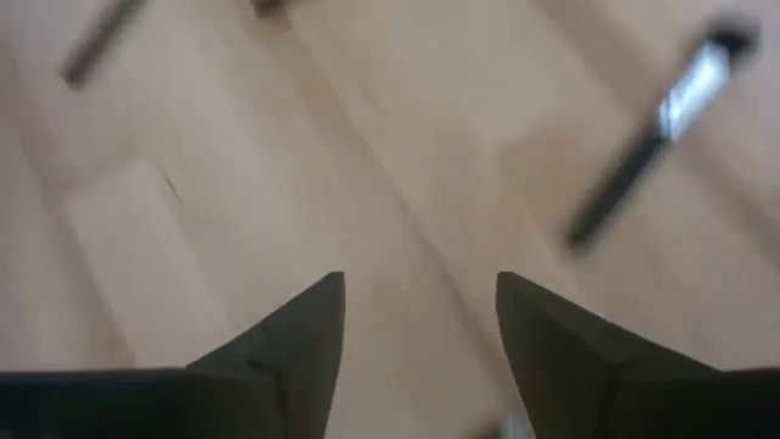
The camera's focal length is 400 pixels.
Is the brush located at 659,134 sitting left or right of the fingertips?
=> Right.
wrist camera: gripper needs up or down to point at the brush located at 659,134?
=> Up.
Looking at this photo, what's the depth of the brush located at 659,134?
=> 0.187 metres.
